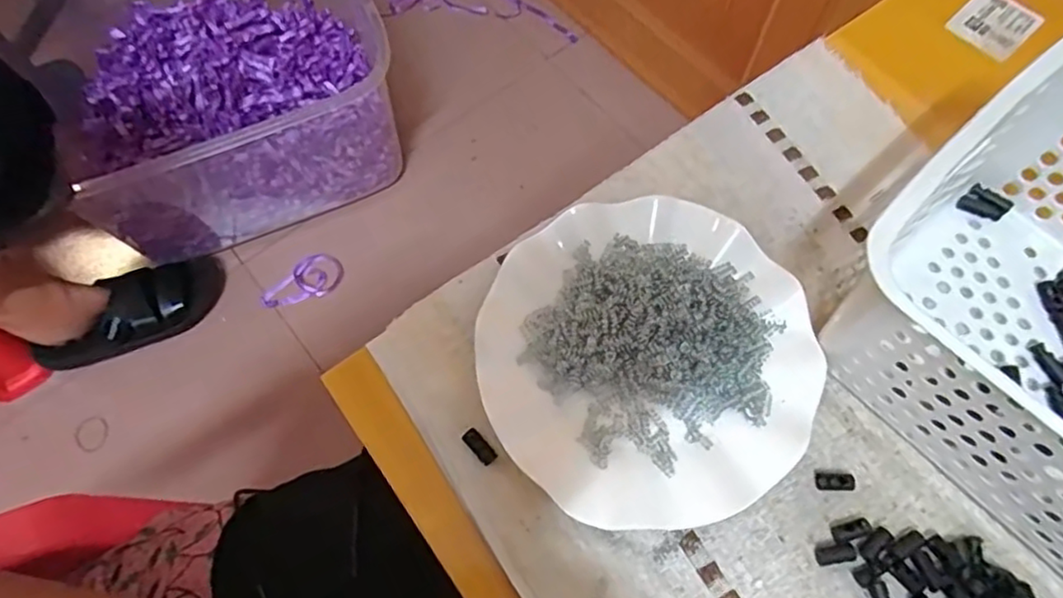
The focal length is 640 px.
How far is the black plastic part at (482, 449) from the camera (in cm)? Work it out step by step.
Edges: (466, 431), (492, 462)
True size ≈ 2.2 cm
Apparent size = sqrt((492 - 466)^2 + (462 - 431)^2) = 40 px
Depth = focal length * true size / apparent size = 640 * 2.2 / 40 = 35.2 cm
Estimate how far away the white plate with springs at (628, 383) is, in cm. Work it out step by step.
Edges: (474, 361), (826, 361)
True size ≈ 19.7 cm
Apparent size = 826 - 474 = 352 px
Depth = focal length * true size / apparent size = 640 * 19.7 / 352 = 35.8 cm
